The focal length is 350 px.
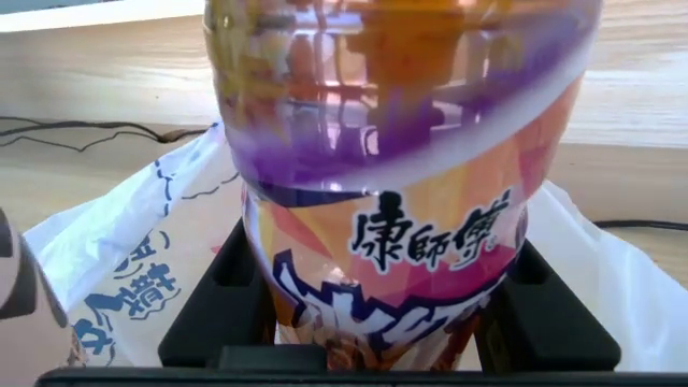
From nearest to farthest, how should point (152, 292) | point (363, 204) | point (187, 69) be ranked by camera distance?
point (363, 204) < point (152, 292) < point (187, 69)

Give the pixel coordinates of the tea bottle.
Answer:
[393, 183]

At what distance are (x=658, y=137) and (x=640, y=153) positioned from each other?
0.026m

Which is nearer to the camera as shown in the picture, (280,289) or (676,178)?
(280,289)

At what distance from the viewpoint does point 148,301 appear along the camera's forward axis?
0.176 meters

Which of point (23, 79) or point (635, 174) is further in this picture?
point (23, 79)

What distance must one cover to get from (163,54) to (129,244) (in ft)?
1.159

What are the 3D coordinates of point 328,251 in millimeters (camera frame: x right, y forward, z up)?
(-3, 65, -10)

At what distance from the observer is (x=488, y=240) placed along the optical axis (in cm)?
6.6

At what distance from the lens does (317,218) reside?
2.43 inches

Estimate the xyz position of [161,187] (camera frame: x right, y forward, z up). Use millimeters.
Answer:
(-87, 168, 3)

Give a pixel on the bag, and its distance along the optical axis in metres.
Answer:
(118, 269), 0.159 metres

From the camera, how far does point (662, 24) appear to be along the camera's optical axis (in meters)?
0.260

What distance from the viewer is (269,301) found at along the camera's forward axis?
85mm

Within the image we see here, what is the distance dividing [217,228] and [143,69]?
1.199ft

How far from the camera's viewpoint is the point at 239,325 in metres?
0.071

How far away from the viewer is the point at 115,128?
0.503m

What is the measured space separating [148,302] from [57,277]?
0.152 feet

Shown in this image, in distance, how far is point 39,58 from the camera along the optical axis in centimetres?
50.4
